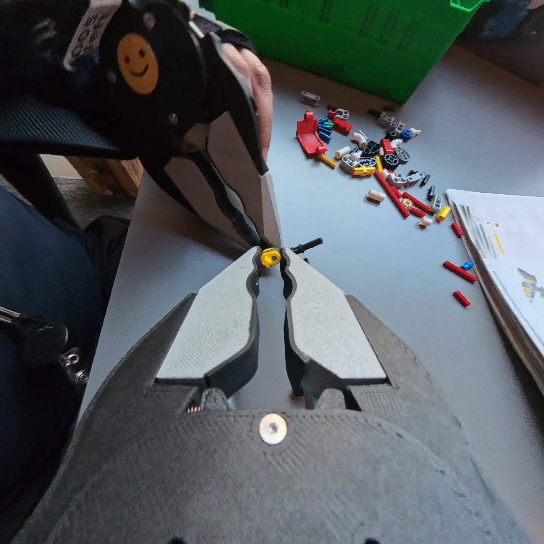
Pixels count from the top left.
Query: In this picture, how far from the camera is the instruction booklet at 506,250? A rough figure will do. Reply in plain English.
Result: In camera coordinates, the instruction booklet at 506,250 has a depth of 23 cm.
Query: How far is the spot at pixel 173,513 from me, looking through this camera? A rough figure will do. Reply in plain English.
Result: The spot at pixel 173,513 appears at a camera distance of 4 cm.
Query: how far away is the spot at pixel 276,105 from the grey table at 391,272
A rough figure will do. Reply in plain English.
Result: Measured in 3D, the distance from the grey table at 391,272 to the spot at pixel 276,105 is 23 cm.
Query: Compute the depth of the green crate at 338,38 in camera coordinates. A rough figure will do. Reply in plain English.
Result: The green crate at 338,38 appears at a camera distance of 26 cm.
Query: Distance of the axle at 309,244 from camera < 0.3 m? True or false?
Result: true
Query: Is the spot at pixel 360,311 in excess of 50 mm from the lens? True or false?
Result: true
